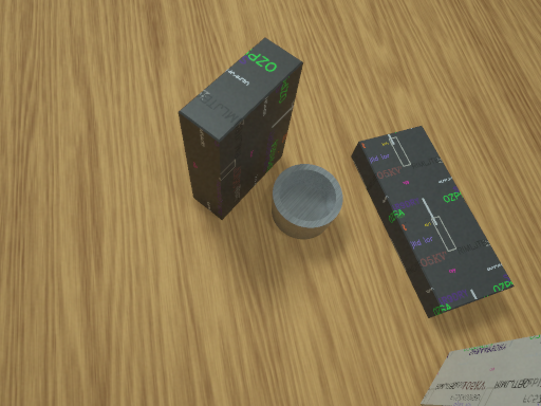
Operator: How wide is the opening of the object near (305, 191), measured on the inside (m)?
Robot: About 0.04 meters.
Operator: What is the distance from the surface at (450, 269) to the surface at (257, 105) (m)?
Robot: About 0.15 meters.
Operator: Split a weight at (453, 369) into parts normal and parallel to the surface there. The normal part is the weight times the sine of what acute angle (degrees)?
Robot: About 0°.
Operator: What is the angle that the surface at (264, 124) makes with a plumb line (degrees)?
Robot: About 0°.
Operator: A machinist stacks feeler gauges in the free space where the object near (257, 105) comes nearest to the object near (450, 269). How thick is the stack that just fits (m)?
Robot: About 0.05 meters.
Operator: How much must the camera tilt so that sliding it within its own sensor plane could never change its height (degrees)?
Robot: About 25°.
